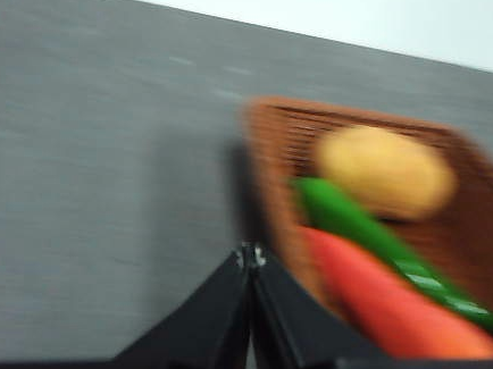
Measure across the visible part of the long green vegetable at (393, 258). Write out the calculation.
Real span ≈ 14.5 cm
Endpoints: (294, 182), (488, 332)
Apparent span = √((488 - 294)² + (332 - 182)²) = 245 px
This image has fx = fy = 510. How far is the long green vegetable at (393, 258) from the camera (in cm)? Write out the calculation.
Distance from the camera = focal length × real span / apparent span = 510 × 14.5 / 245 = 30.2 cm
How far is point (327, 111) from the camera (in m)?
0.40
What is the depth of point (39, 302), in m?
0.26
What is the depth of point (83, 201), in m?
0.33
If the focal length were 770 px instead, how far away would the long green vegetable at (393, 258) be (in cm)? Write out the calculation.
Distance from the camera = focal length × real span / apparent span = 770 × 14.5 / 245 = 45.6 cm
